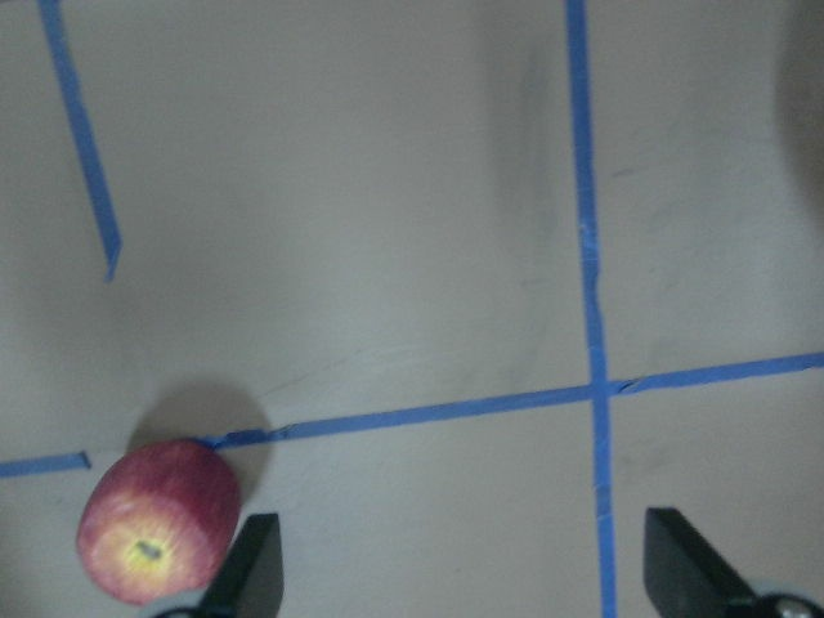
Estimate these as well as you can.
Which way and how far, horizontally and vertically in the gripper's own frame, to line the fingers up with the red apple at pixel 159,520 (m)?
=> 0.132 m to the left, 0.053 m down
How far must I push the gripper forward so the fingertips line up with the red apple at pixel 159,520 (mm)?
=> 112 mm
